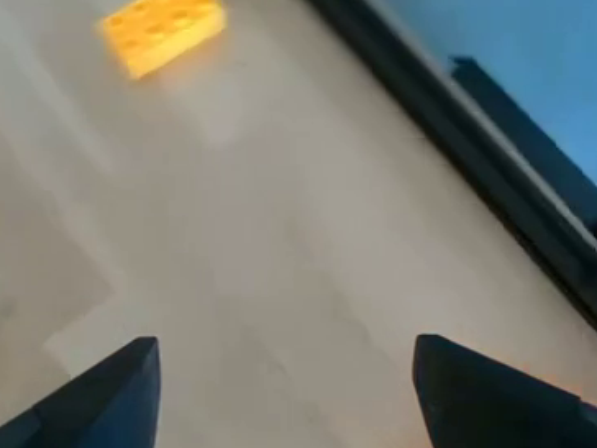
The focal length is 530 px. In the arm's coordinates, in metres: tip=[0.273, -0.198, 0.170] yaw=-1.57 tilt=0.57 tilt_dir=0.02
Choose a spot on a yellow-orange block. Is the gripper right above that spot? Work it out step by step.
Yellow-orange block: pixel (173, 18)
Going straight down, the gripper lands at: (259, 378)
Offset right in the picture ≈ -0.049 m
Offset up in the picture ≈ 0.199 m
Picture right, in the arm's axes = (cos(yaw), sin(yaw)) = (cos(-1.57), sin(-1.57)) = (0.001, -1.000)
Picture up, in the arm's axes = (-sin(yaw), cos(yaw)) = (1.000, 0.001)
Move = offset right * picture right + offset up * picture up = -0.049 * (0.001, -1.000) + 0.199 * (1.000, 0.001) = (0.199, 0.049) m
New position = tip + move = (0.273, -0.198) + (0.199, 0.049) = (0.472, -0.149) m
Distance to move = sqrt(0.199^2 + 0.049^2) = 0.205 m
Lined up (within 0.02 m)? 0.205 >= 0.02, so no
